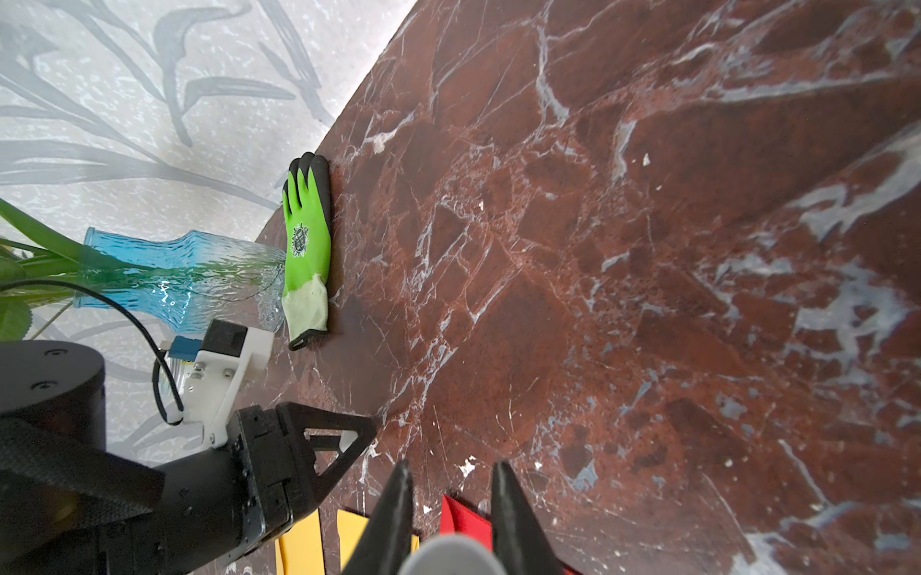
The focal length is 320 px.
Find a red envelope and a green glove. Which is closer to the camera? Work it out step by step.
Red envelope: pixel (462, 520), depth ≈ 20.6 cm
Green glove: pixel (305, 198), depth ≈ 40.7 cm
Comparison: 20.6 < 40.7
Closer to the camera: red envelope
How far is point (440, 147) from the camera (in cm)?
27.3
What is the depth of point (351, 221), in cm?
35.8
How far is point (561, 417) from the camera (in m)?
0.175
